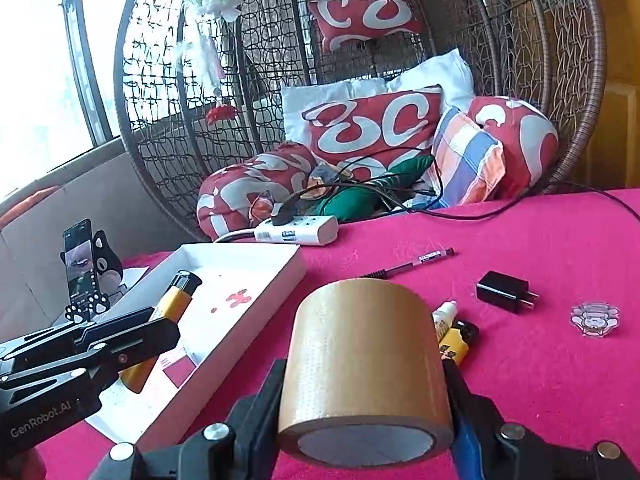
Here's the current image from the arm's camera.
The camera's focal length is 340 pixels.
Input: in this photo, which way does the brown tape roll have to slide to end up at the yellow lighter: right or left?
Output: left
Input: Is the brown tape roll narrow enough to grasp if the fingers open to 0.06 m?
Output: Yes.
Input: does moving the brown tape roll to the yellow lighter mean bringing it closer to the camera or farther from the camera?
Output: farther
